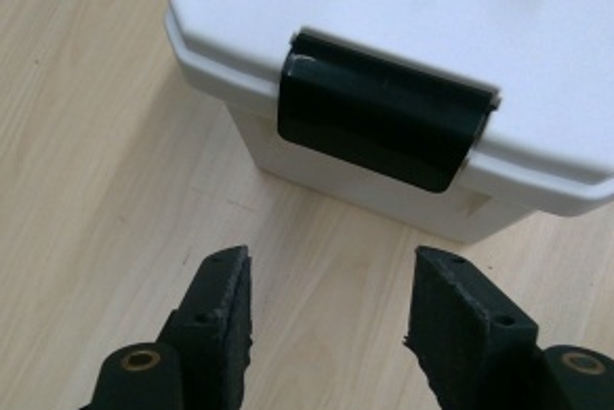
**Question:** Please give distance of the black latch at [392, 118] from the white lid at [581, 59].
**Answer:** About 2.5 in apart.

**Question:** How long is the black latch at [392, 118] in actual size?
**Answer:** I make the black latch at [392, 118] about 2.6 in.

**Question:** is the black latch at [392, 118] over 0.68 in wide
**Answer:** yes

